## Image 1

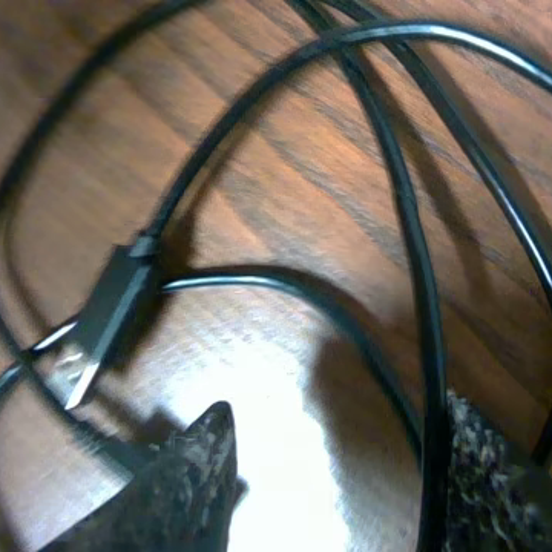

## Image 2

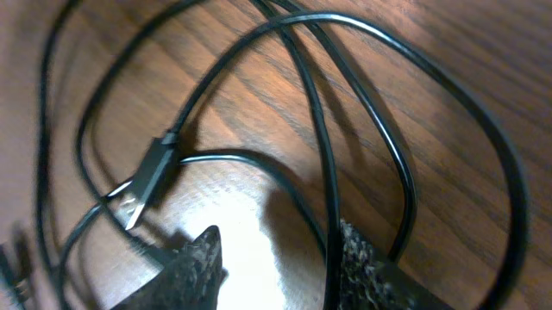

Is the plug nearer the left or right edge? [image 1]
Left
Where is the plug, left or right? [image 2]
Left
